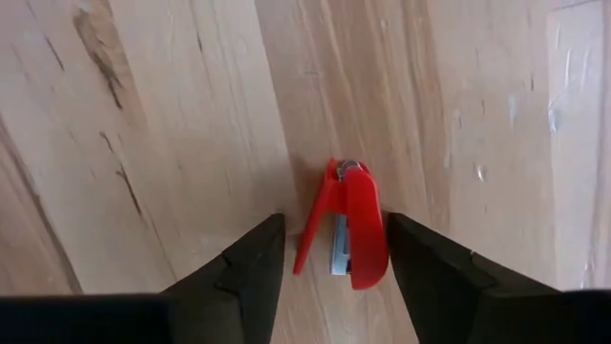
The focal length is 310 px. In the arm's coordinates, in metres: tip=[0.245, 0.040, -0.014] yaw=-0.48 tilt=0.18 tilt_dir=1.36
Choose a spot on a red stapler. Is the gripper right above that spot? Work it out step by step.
Red stapler: pixel (348, 225)
Spot straight below the gripper: (340, 224)
Error right in the picture ≈ 0.002 m
Error up in the picture ≈ 0.003 m
Picture right, in the arm's axes = (cos(yaw), sin(yaw)) = (cos(-0.48), sin(-0.48)) = (0.887, -0.462)
Picture up, in the arm's axes = (-sin(yaw), cos(yaw)) = (0.462, 0.887)
Move = error right * picture right + error up * picture up = 0.002 * (0.887, -0.462) + 0.003 * (0.462, 0.887) = (0.003, 0.002) m
New position = tip + move = (0.245, 0.040) + (0.003, 0.002) = (0.248, 0.042) m
Distance to move = sqrt(0.003^2 + 0.002^2) = 0.004 m
Lined up (within 0.02 m)? 0.004 < 0.02, so yes
